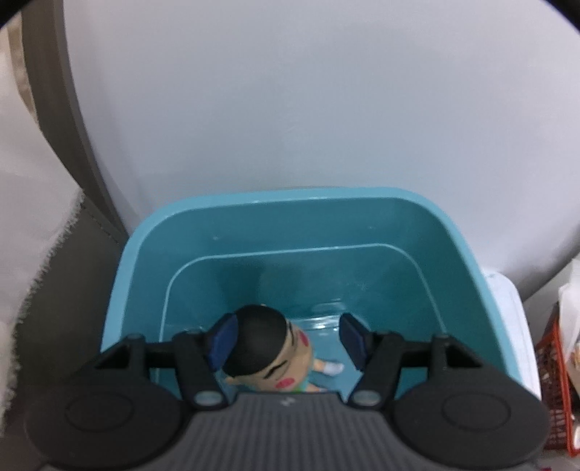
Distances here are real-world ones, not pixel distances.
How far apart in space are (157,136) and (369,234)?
7.72 inches

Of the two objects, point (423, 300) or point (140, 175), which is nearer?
point (423, 300)

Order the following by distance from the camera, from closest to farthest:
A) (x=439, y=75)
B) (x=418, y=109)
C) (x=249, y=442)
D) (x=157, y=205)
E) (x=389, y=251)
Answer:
(x=249, y=442)
(x=439, y=75)
(x=418, y=109)
(x=389, y=251)
(x=157, y=205)

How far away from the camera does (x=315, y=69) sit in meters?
0.150

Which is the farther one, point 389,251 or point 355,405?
point 389,251

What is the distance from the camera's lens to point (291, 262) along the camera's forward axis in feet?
0.694

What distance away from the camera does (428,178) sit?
21.3 centimetres

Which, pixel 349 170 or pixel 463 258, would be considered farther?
pixel 349 170

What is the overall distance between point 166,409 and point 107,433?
1.7 centimetres

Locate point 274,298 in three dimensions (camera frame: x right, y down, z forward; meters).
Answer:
(-0.012, 0.040, 0.246)

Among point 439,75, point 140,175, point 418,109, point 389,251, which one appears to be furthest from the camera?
point 140,175

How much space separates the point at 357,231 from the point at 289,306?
10.9cm

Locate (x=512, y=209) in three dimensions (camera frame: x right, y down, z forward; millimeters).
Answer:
(257, -53, 221)

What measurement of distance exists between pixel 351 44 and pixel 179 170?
0.600 ft

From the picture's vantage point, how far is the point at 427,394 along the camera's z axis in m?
0.057

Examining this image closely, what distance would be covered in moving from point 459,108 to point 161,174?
27.0 cm

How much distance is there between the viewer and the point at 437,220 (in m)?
0.168

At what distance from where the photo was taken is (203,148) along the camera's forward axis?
0.685 ft

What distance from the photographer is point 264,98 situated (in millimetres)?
171

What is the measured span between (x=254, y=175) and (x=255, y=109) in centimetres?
6.3

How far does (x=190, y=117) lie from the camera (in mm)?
184

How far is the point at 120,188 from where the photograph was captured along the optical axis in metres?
0.244

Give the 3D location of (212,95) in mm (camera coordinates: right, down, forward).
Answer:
(-56, -120, 169)
